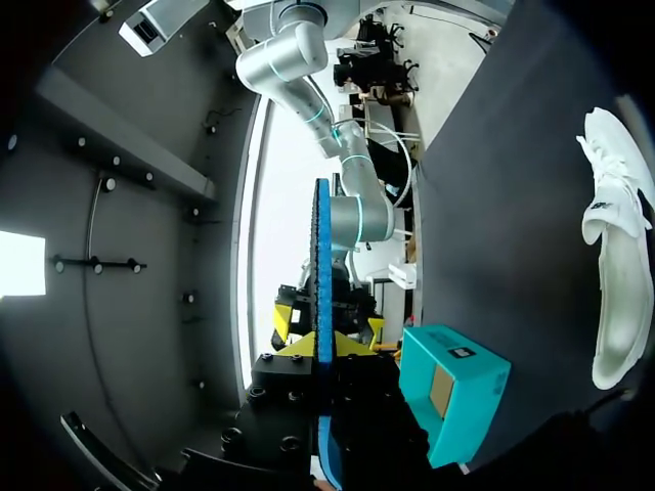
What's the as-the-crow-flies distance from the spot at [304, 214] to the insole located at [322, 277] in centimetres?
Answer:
313 centimetres.
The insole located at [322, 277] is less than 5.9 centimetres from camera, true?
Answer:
No.
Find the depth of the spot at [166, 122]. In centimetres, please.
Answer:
183 centimetres.
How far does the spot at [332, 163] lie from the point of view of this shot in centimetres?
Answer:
318 centimetres.
